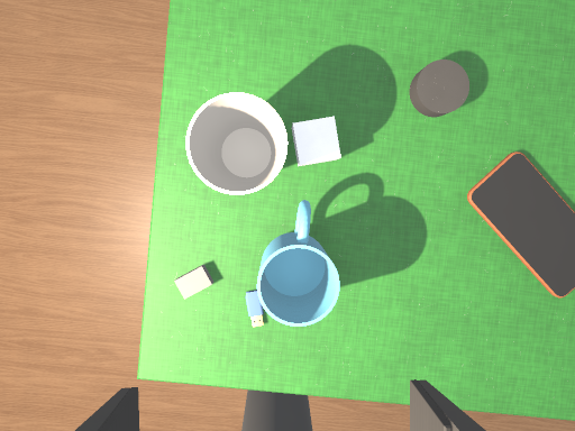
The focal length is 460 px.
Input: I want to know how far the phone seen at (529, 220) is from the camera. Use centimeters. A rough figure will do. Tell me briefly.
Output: The camera is separated from the phone seen at (529, 220) by 49 centimeters.
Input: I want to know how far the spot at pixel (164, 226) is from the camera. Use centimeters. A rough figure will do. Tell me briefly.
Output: The camera is separated from the spot at pixel (164, 226) by 49 centimeters.
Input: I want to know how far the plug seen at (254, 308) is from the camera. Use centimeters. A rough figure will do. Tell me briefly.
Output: The camera is separated from the plug seen at (254, 308) by 49 centimeters.
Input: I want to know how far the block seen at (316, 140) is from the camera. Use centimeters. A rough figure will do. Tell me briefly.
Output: The camera is separated from the block seen at (316, 140) by 44 centimeters.
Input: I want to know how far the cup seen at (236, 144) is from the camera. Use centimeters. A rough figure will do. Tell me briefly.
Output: The camera is separated from the cup seen at (236, 144) by 48 centimeters.
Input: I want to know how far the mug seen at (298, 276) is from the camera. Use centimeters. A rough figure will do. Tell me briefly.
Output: The camera is separated from the mug seen at (298, 276) by 49 centimeters.
